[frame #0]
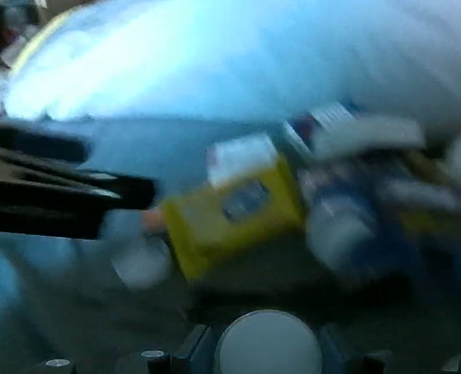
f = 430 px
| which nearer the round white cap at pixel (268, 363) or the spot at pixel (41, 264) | round white cap at pixel (268, 363) |
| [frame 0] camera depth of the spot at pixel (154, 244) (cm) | 31.7 |
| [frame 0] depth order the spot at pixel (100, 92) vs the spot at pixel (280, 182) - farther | spot at pixel (100, 92) |
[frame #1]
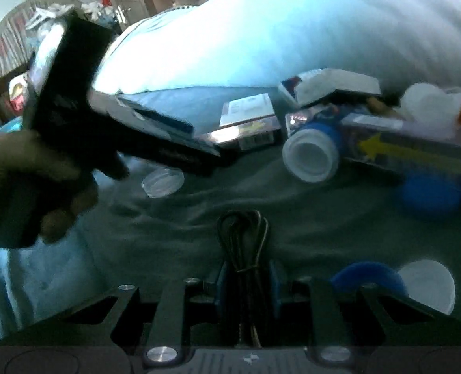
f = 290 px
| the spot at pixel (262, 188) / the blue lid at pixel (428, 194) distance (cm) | 11.5 |
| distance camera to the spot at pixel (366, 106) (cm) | 23.0 |
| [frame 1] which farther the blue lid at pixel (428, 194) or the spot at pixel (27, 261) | spot at pixel (27, 261) |
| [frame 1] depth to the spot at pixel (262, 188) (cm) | 21.4 |
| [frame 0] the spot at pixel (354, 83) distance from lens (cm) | 39.3 |
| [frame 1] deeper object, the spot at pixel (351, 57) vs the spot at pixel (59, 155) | spot at pixel (351, 57) |
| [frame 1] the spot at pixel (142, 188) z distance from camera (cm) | 28.1 |
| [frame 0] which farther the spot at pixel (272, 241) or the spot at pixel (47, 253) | spot at pixel (47, 253) |
